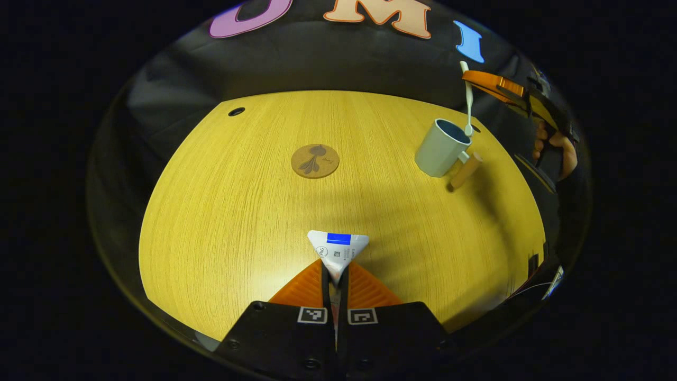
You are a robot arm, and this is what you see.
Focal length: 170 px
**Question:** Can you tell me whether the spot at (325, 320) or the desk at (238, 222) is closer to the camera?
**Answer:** the spot at (325, 320)

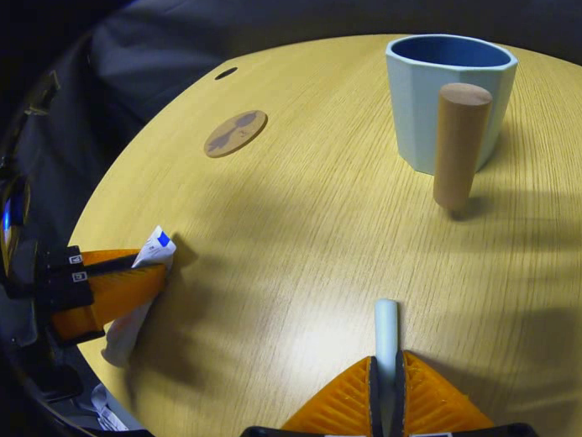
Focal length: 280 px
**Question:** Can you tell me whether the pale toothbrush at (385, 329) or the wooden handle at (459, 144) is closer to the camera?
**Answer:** the wooden handle

